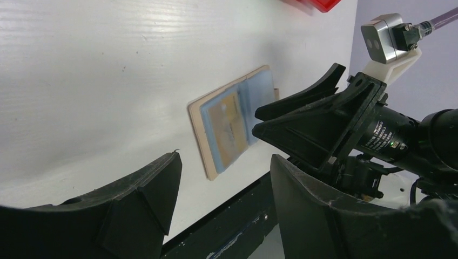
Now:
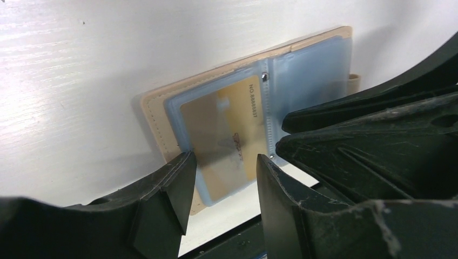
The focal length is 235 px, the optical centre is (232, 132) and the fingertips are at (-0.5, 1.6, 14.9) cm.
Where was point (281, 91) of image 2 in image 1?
[246, 99]
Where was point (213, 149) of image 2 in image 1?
[221, 133]
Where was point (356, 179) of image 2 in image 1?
[296, 144]
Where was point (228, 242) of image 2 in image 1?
[206, 226]
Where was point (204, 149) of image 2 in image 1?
[218, 134]
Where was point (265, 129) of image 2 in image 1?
[242, 120]
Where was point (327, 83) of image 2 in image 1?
[265, 93]
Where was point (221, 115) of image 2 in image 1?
[224, 114]
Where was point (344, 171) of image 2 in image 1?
[290, 140]
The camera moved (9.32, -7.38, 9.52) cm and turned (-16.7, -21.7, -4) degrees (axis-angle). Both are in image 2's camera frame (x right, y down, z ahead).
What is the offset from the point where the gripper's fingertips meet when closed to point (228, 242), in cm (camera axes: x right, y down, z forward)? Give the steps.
Same point in image 1: (206, 226)
Lens distortion: small
Corrected for the turn = (206, 226) rotated by (16.7, 21.7, 4) degrees = (292, 155)
Disparity in y = 155 - 242 = -87 px
Pixels from centre = 155 - 132 = 23 px
Depth = (focal length * move down - pixels from centre * move ahead) / disparity = (235 * (-7.38) - 23 * 9.52) / (-87) = (-1734.3 - 218.96) / (-87) = -1953.26 / (-87) = 22.5 cm
Right of the camera = (x - centre x) * depth / focal length = (228 - 232) * 22.5 / 235 = -0.4 cm
Down from the camera = (y - centre y) * depth / focal length = (242 - 132) * 22.5 / 235 = 10.5 cm
Offset = (right, down, depth) - fingertips = (-0.4, 10.5, 22.5) - (-0.5, 1.6, 14.9) = (0.1, 8.9, 7.6) cm
Between the fingers? no
